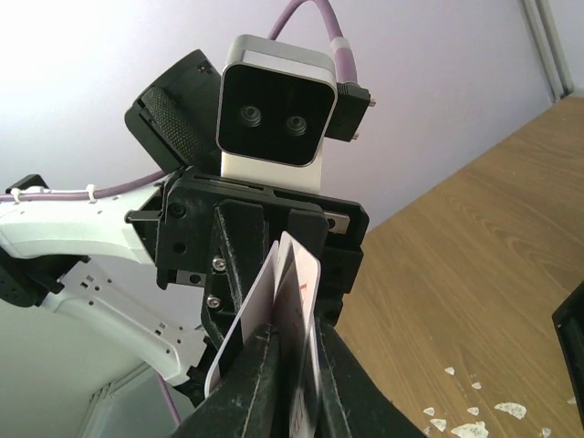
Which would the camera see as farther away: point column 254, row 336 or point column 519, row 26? point column 519, row 26
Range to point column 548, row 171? 550mm
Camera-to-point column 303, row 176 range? 174mm
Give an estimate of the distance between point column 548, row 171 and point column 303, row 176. 546mm
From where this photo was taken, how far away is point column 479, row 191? 612mm
